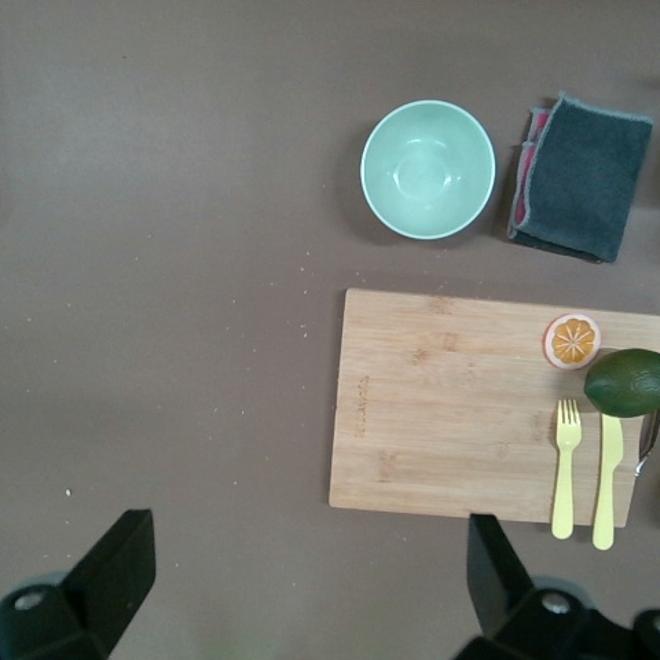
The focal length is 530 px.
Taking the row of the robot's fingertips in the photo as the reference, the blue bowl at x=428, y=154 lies above it.
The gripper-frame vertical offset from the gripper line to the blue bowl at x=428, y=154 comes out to 188 millimeters up.
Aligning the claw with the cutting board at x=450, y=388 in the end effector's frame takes 117 millimeters to the right and 43 millimeters down.
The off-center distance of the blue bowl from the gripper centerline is 88 millimeters to the right.
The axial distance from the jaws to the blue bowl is 367 millimeters.
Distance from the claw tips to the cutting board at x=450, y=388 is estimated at 404 millimeters.
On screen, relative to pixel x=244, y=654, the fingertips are higher.
